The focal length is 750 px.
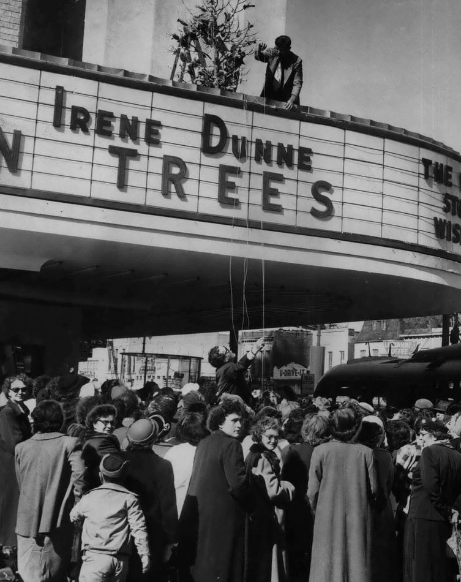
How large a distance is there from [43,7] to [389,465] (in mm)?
13415

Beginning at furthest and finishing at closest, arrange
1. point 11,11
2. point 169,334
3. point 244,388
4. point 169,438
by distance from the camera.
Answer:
point 169,334, point 11,11, point 244,388, point 169,438

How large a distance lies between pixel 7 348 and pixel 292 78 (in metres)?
9.31

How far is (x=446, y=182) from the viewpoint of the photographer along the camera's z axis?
1441cm

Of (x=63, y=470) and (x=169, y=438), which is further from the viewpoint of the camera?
(x=169, y=438)

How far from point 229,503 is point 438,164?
1015 cm

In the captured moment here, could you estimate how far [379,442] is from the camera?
6.40 m

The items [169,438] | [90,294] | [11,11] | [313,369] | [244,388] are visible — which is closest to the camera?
[169,438]

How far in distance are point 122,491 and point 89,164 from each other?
7.02 metres

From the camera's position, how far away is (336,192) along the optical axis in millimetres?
13129

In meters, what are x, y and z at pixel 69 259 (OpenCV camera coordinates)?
(-2.81, -0.55, 13.08)

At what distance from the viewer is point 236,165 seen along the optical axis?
482 inches

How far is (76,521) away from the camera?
207 inches

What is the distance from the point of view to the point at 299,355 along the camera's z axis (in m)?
40.5

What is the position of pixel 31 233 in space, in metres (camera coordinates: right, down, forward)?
(-2.95, -0.85, 11.12)

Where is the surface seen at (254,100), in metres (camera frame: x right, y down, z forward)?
(0.41, -3.17, 12.43)

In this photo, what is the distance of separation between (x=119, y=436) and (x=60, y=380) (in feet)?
5.87

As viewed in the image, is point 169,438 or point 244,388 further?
point 244,388

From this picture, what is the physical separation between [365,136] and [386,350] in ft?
165

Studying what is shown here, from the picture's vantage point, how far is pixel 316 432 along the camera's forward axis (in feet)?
21.5

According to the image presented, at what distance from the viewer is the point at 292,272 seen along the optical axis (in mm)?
13685

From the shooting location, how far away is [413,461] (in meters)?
7.17
